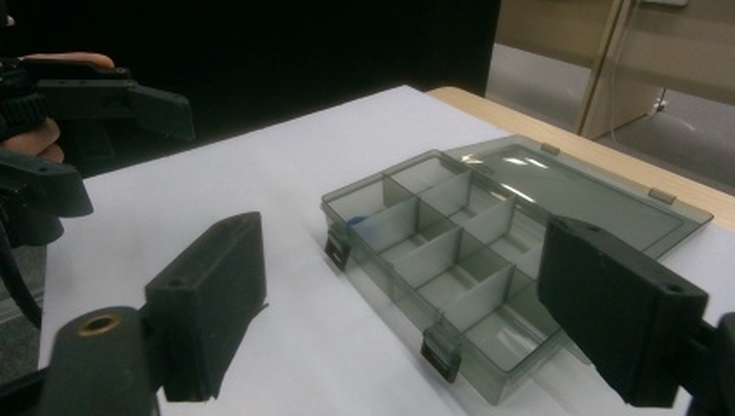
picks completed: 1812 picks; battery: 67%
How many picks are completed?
1812 picks
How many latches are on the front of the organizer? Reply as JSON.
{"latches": 2}
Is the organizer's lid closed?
No, it's open.
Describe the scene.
An open, smoky-clear plastic organizer with several compartments sits on a white surface, with a small blue item inside it. Dark gripper fingers reach in from the edges of the view, and another dark gripper is at the left with part of a hand near it. Behind are a black backdrop, a light wood edge and some tan panels.
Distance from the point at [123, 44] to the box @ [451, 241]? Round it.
66 centimeters.
